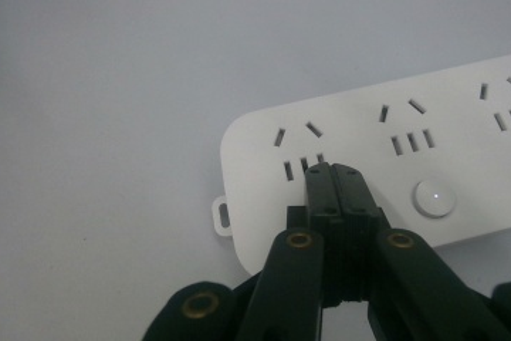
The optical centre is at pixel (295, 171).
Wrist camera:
(1) How many cm is the round button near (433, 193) from the camera along each axis? The axes are x right, y up, z forward; give signed x, y, z.
Solution: (4.8, -0.8, 10.7)
(2) Where in 3D space is the power strip, relative to the camera? Use the camera axes x right, y up, z forward and give the answer in cm.
Solution: (6.4, 1.2, 11.5)
